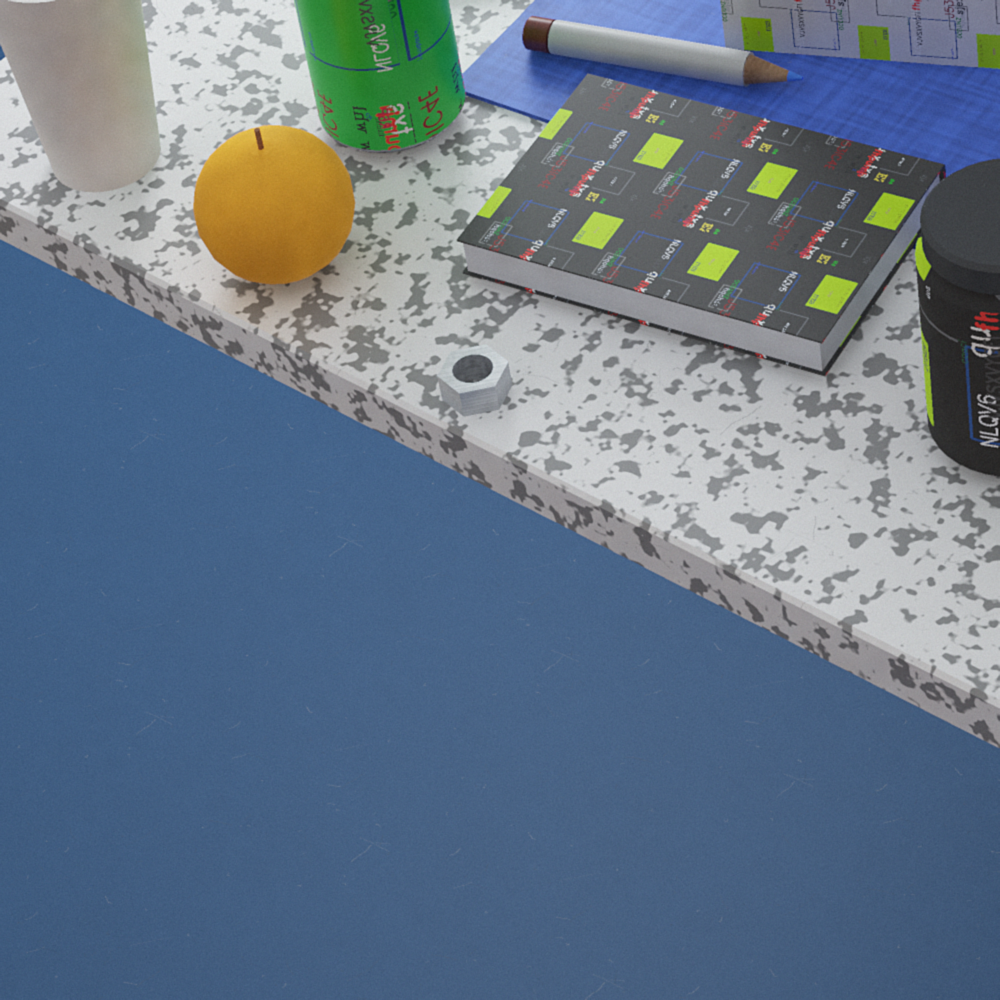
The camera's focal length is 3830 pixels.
Prompt: I'm wondering how far the nut at 470,369 is from the book at 703,222.
Response: approx. 12 cm

Prompt: Any idea how far pixel 686,19 is from pixel 723,202?
Response: approx. 15 cm

Prompt: Give the depth of the book at 703,222 relative to the camera.
Response: approx. 159 cm

Prompt: So how far away from us is the marker at 650,52 in this picture?
Response: approx. 169 cm

